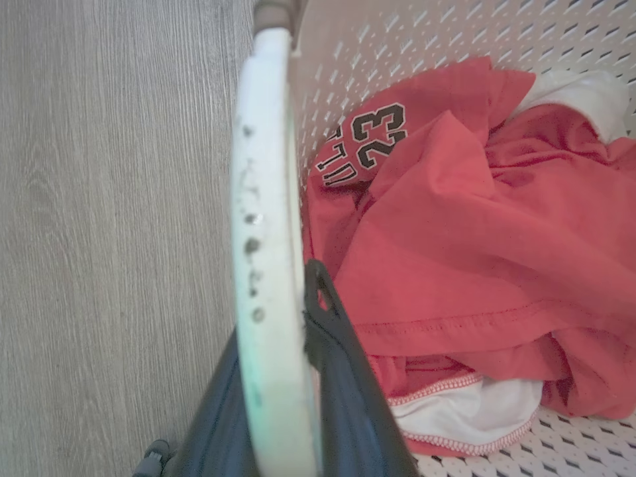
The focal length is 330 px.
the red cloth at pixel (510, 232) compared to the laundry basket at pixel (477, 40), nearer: The red cloth
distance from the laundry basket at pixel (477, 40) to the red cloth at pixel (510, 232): 10.6 centimeters
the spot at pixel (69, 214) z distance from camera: 33.2 centimeters
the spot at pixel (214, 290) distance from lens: 35.6 centimeters
